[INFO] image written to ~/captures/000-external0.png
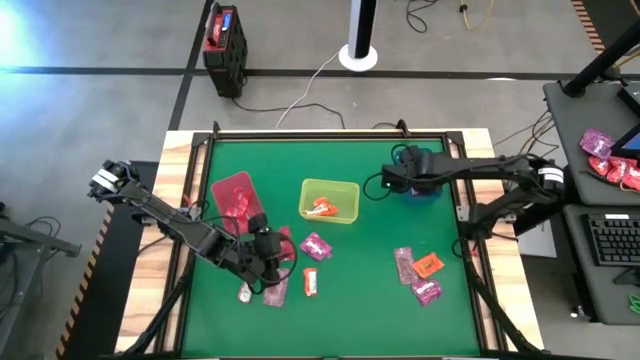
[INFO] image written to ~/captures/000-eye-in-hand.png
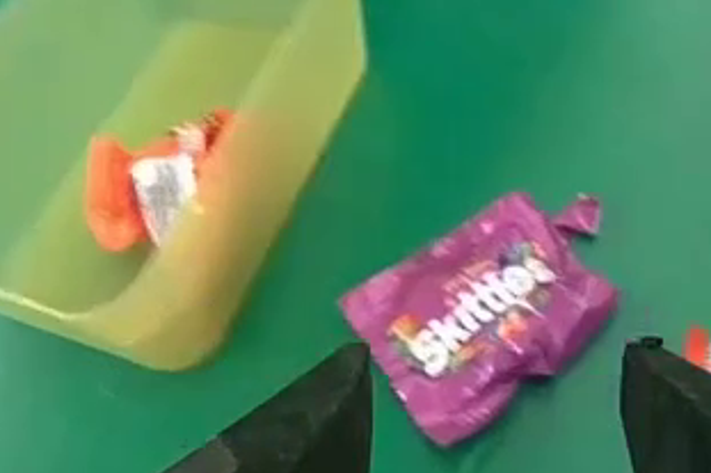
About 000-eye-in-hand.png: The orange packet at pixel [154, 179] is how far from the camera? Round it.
About 11in from the camera.
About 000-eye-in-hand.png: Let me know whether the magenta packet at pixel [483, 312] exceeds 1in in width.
yes
